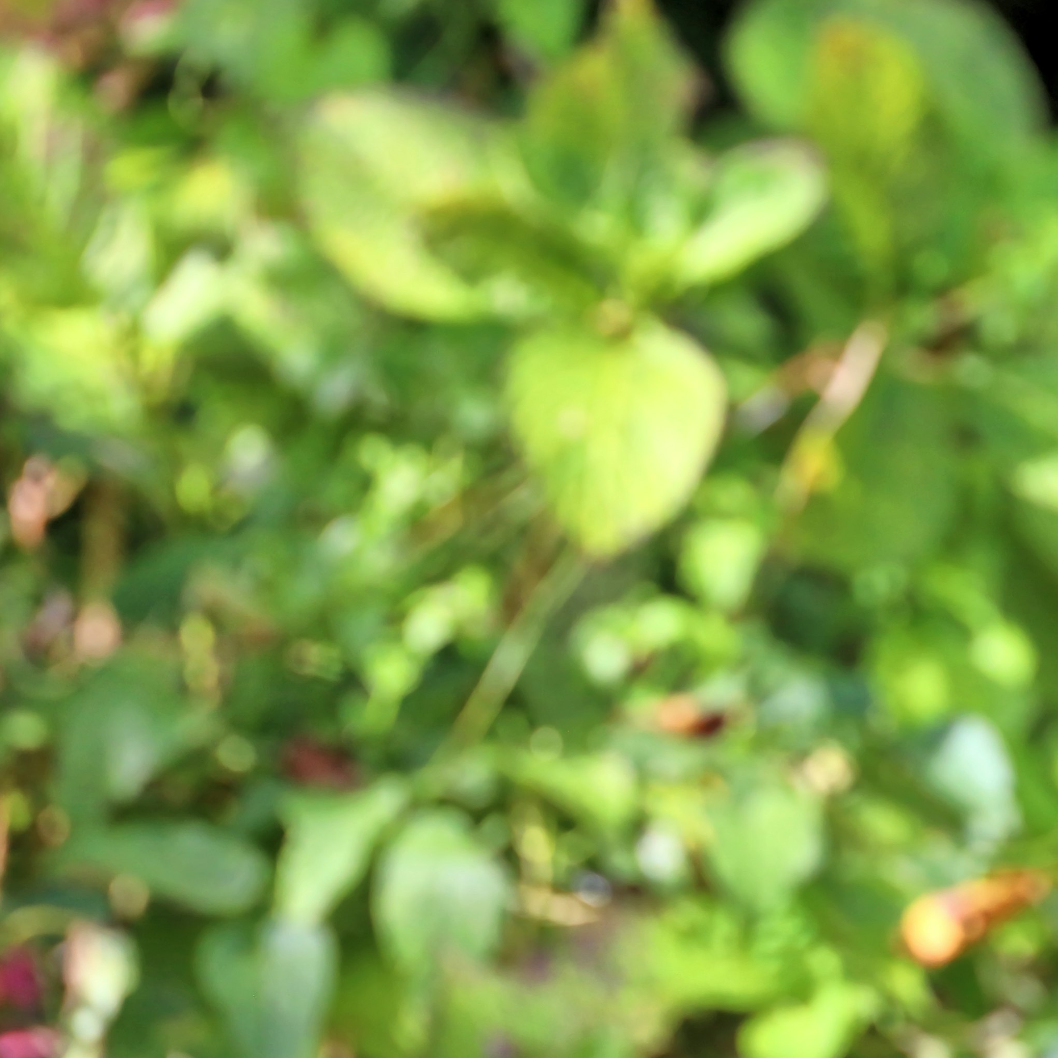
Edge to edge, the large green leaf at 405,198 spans 9.6 cm.
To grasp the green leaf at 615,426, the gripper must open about 9.0 cm.
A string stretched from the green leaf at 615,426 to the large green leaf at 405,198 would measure 16.3 cm.
